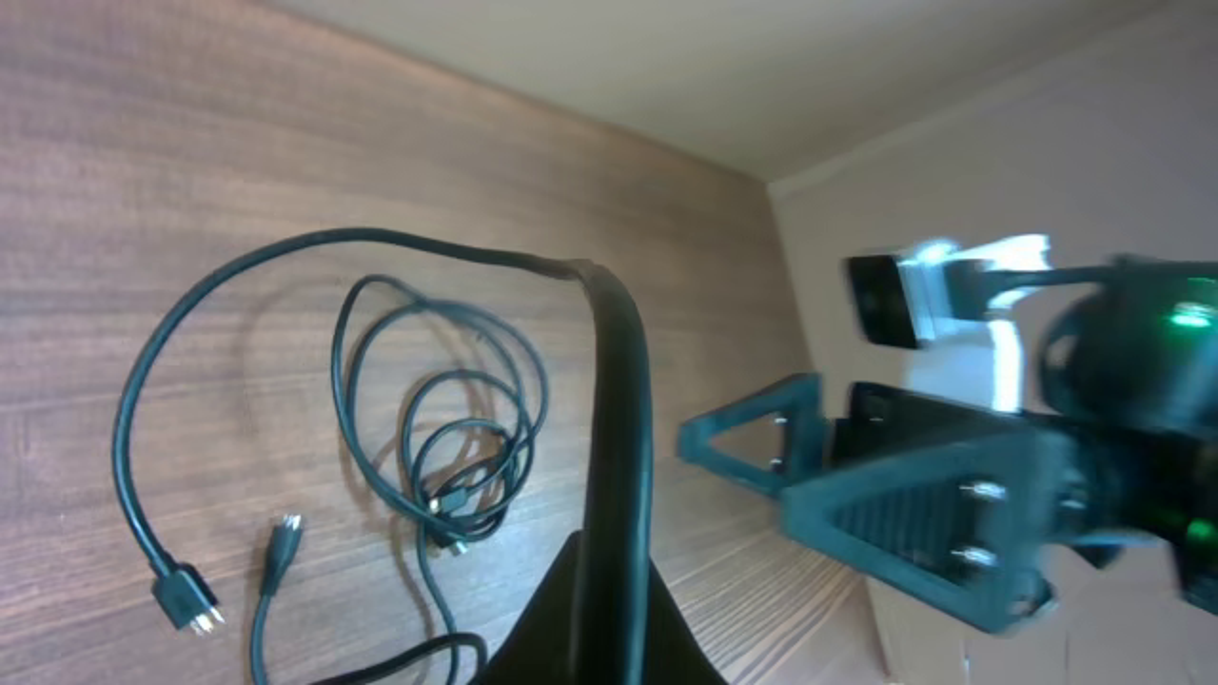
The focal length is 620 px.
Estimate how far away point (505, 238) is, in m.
0.561
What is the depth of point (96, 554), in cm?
30.3
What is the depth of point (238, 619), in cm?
33.9
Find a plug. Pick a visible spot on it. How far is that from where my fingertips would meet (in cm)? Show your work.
Where the fingertips would meet: pixel (603, 562), depth ~ 9.5 cm
Plug: pixel (183, 596), depth ~ 32.2 cm
Ahead = object depth - fingertip depth = 32.2 - 9.5 = 22.7 cm
Right of the fingertips ~ -22.4 cm
Down from the fingertips ~ 9.9 cm
Distance = sqrt(ahead**2 + right**2 + down**2) = sqrt(22.7**2 + (-22.4)**2 + 9.9**2) = 33.4 cm
